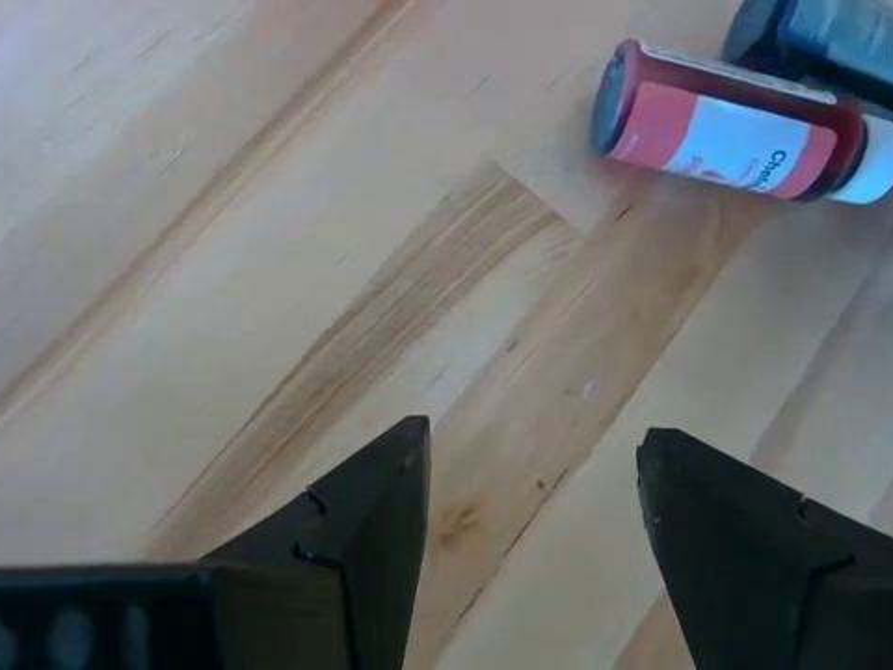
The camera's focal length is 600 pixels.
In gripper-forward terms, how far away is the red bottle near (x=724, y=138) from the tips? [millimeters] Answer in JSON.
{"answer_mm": 92}

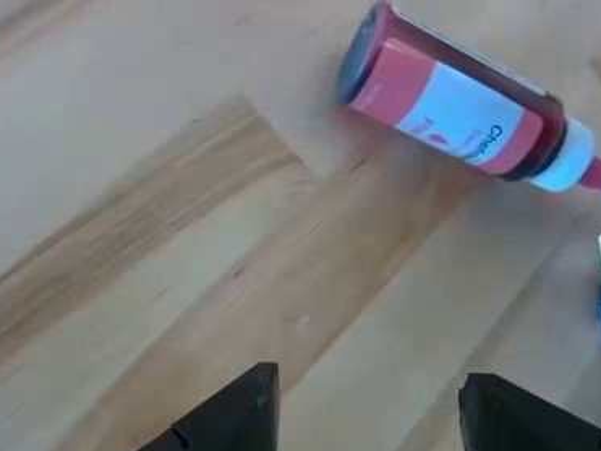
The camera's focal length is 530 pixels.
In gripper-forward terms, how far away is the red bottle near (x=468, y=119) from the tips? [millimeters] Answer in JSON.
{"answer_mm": 91}

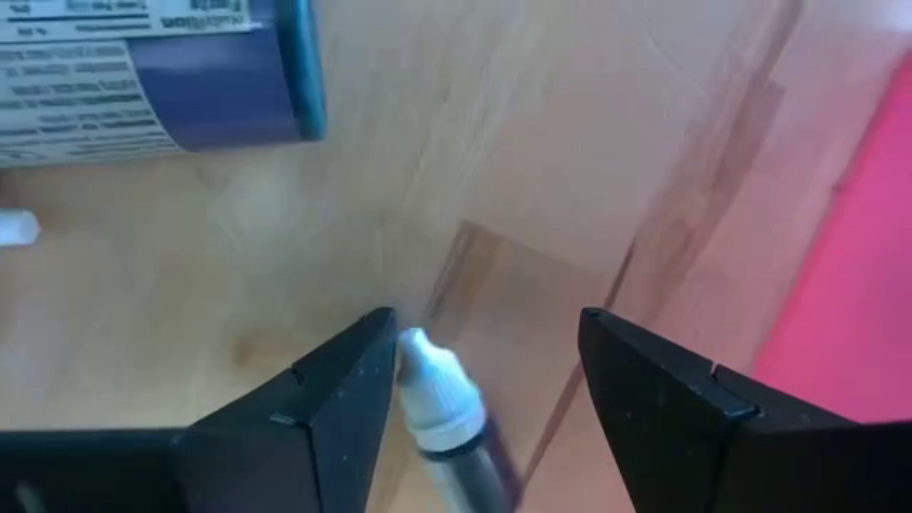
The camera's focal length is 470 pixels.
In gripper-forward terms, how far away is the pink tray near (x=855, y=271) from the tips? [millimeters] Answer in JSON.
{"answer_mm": 30}

